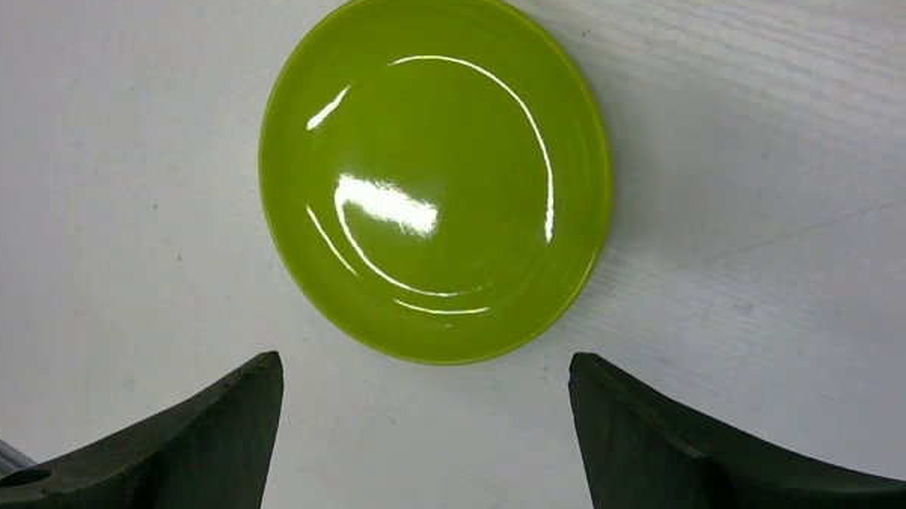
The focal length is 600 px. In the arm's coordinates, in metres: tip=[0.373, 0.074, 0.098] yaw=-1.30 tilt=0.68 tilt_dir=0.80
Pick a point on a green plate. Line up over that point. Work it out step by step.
Green plate: pixel (431, 166)
Spot straight below the gripper: (518, 273)
Offset right in the picture ≈ -0.037 m
Offset up in the picture ≈ 0.041 m
Picture right, in the arm's axes = (cos(yaw), sin(yaw)) = (cos(-1.30), sin(-1.30)) = (0.267, -0.964)
Picture up, in the arm's axes = (-sin(yaw), cos(yaw)) = (0.964, 0.267)
Move = offset right × picture right + offset up × picture up = -0.037 × (0.267, -0.964) + 0.041 × (0.964, 0.267) = (0.030, 0.047) m
Goal = tip + move = (0.373, 0.074) + (0.030, 0.047) = (0.403, 0.121) m
Length of the move = √(0.030² + 0.047²) = 0.056 m
Lined up before the move (within 0.02 m)? 0.056 ≥ 0.02, so no
